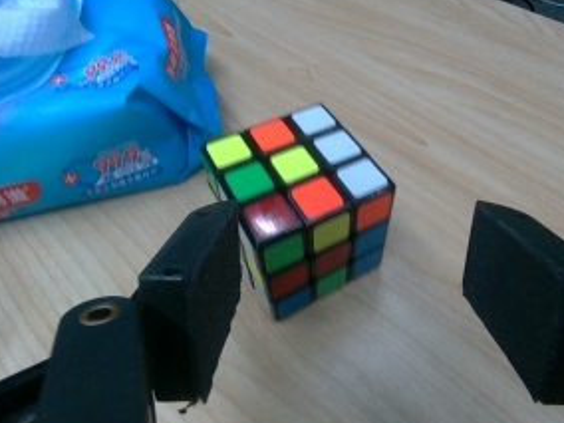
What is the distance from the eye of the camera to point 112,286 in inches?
7.82

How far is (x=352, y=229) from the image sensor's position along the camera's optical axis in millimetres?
161

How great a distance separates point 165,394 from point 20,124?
0.160m

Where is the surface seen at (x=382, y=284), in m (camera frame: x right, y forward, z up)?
(0.045, 0.190, -0.033)

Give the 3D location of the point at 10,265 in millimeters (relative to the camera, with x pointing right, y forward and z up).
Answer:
(-126, 209, -25)

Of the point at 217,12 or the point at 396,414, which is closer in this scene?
the point at 396,414

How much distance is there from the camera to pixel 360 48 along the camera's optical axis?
0.314m

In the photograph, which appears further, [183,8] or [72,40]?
[183,8]

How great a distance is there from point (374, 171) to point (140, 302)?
0.352 ft

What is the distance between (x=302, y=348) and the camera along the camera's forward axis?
0.174m

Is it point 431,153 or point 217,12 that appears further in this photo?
point 217,12

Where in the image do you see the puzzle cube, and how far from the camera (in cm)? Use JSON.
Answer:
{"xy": [308, 201], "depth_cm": 15.1}

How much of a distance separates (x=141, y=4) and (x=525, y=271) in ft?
0.772

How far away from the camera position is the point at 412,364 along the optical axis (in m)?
0.167

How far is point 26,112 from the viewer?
0.188 m

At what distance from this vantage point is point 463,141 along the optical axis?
0.805 ft

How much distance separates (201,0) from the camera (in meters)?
0.371

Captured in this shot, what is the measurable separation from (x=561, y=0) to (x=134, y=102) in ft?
6.198
